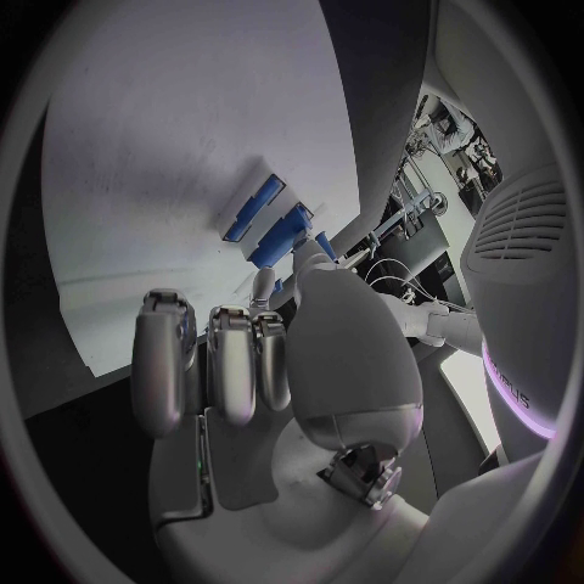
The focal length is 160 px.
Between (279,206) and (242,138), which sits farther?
(279,206)

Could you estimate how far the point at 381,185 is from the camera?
25.7 centimetres

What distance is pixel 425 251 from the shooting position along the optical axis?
1125mm

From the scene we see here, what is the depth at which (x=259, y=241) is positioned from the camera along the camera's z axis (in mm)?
142

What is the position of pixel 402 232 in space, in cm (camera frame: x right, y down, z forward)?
(108.8, -45.0, 130.0)

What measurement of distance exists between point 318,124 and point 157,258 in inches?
5.50

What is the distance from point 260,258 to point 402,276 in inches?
64.10

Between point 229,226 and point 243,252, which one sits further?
point 243,252

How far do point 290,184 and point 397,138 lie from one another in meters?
0.17

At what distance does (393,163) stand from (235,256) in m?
0.27

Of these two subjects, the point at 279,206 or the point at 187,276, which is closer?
the point at 279,206

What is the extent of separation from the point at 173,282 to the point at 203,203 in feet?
0.26

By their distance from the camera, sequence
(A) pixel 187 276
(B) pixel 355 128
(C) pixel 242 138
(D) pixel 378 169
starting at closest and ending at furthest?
(C) pixel 242 138, (B) pixel 355 128, (A) pixel 187 276, (D) pixel 378 169

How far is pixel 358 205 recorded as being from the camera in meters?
0.27

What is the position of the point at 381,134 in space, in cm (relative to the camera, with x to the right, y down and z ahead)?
(10.2, -13.8, 13.0)

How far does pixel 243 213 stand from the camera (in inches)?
4.24

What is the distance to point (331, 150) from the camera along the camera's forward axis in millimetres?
119

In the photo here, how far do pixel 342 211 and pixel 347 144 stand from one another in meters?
0.13

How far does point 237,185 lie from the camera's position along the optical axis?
9.9cm

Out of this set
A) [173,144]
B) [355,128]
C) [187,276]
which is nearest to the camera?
[173,144]

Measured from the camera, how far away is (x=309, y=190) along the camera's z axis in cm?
15.1

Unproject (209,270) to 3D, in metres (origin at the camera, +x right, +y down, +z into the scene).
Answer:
(-0.083, -0.018, 0.161)

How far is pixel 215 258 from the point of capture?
0.497 feet
